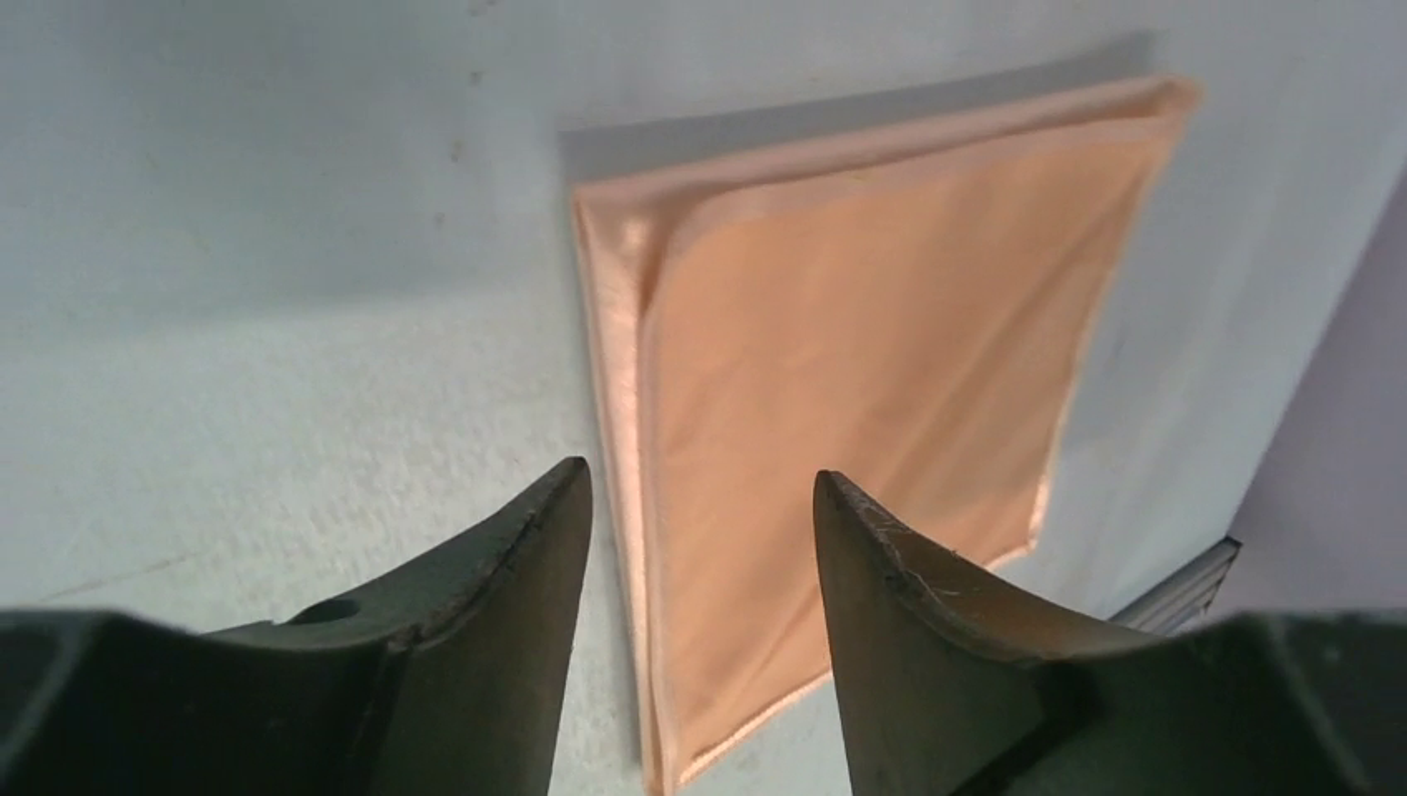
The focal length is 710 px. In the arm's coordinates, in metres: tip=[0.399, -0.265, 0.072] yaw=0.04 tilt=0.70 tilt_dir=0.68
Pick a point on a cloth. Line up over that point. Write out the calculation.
Cloth: pixel (842, 282)
Where the gripper would land: (581, 384)
Error right in the picture ~ 0.087 m
Error up in the picture ~ 0.014 m
Picture right, in the arm's axes = (cos(yaw), sin(yaw)) = (cos(0.04), sin(0.04)) = (0.999, 0.040)
Picture up, in the arm's axes = (-sin(yaw), cos(yaw)) = (-0.040, 0.999)
Move = error right * picture right + error up * picture up = 0.087 * (0.999, 0.040) + 0.014 * (-0.040, 0.999) = (0.086, 0.017) m
Target = tip + move = (0.399, -0.265) + (0.086, 0.017) = (0.485, -0.248) m
Distance to move = sqrt(0.086**2 + 0.017**2) = 0.088 m
Lined up to begin with (within 0.02 m)? 0.088 >= 0.02, so no
